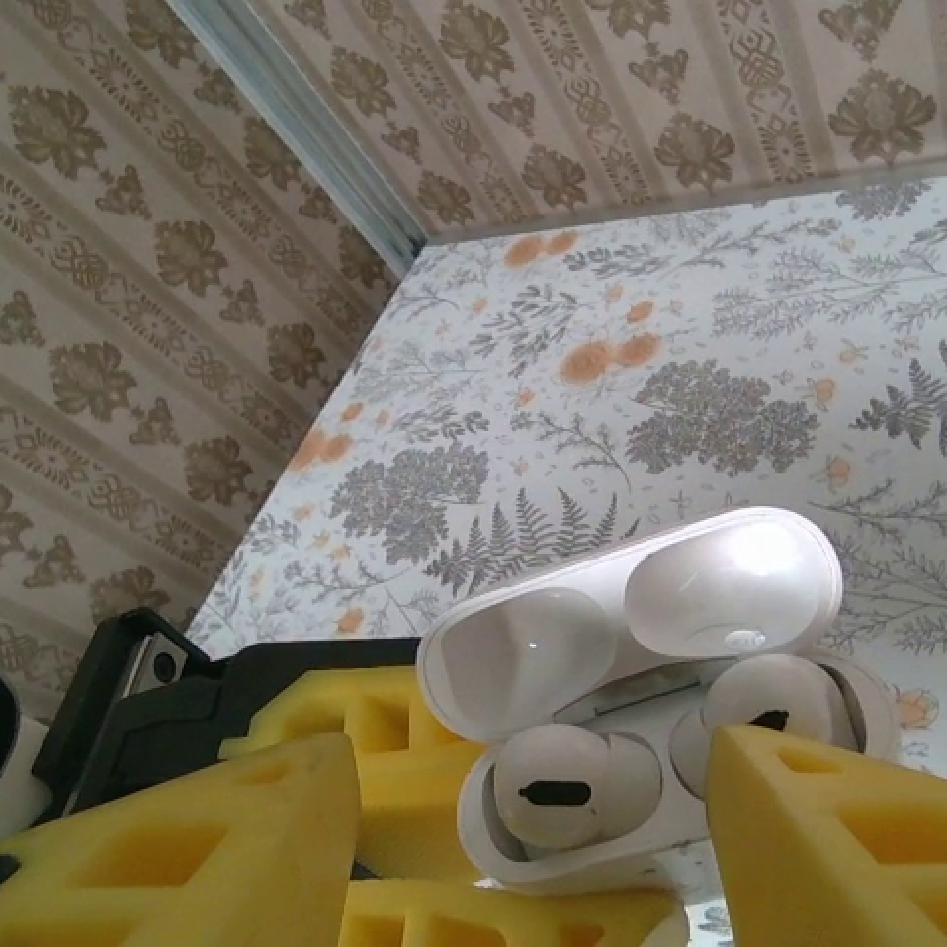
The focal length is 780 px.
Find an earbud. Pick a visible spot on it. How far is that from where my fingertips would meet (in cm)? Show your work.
Where the fingertips would meet: at (535, 765), depth ≈ 9.3 cm
Earbud: at (574, 787), depth ≈ 9.6 cm
Forward = object depth - fingertip depth = 9.6 - 9.3 = 0.3 cm
Right of the fingertips ≈ 0.5 cm
Down from the fingertips ≈ 0.4 cm
Total distance = √(forward² + right² + down²) = √(0.3² + 0.5² + 0.4²) = 0.7 cm
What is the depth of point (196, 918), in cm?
5.5
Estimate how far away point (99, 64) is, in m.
0.62
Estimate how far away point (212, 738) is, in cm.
12.4
